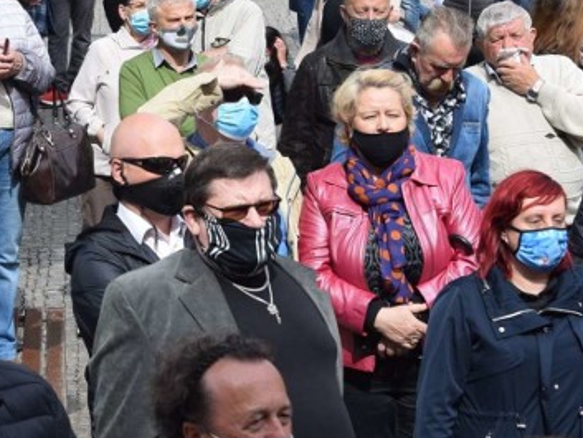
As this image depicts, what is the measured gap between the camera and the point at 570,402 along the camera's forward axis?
6.04 m

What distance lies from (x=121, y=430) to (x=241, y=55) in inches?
181

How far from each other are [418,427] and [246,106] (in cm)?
211

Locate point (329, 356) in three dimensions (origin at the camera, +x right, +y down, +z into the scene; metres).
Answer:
(0.10, 0.38, 5.64)

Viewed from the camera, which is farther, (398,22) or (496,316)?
(398,22)

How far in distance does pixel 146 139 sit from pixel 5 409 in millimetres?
1699

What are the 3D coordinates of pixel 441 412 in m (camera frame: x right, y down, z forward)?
(0.44, 0.57, 6.01)

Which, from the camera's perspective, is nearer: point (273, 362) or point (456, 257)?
point (273, 362)

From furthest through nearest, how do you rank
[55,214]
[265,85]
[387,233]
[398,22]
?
[55,214], [398,22], [265,85], [387,233]

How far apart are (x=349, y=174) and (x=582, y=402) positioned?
3.92 ft

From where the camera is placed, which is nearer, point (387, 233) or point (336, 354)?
point (336, 354)

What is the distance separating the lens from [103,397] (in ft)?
18.2

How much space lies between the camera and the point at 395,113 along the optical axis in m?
6.84

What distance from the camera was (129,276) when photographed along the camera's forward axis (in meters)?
5.59

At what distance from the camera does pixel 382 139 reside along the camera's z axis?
6.79 metres

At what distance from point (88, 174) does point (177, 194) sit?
2.58 metres

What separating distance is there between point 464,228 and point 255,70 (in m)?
3.09

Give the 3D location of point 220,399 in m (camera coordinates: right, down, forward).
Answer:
(-0.16, 0.40, 4.52)

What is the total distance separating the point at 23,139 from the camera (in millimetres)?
8914

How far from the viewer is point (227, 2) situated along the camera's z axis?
409 inches

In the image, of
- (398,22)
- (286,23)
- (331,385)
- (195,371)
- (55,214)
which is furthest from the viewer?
(286,23)

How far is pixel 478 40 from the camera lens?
332 inches

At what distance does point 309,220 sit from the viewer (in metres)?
6.75
